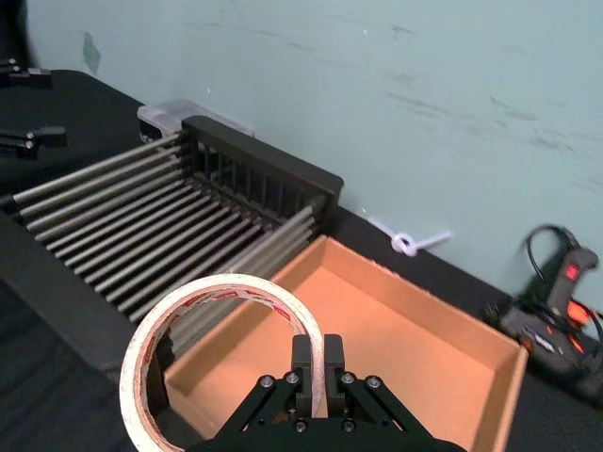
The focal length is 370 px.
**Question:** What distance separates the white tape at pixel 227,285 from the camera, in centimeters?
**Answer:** Approximately 19.3 centimeters.

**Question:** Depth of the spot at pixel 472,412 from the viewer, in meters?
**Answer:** Approximately 0.289 meters.

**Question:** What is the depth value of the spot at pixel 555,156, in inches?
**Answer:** Approximately 12.1 inches.

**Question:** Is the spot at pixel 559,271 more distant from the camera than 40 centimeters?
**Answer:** Nope.

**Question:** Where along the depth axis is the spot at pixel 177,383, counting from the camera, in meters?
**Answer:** Approximately 0.253 meters.

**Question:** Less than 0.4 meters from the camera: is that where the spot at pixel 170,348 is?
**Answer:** Yep.

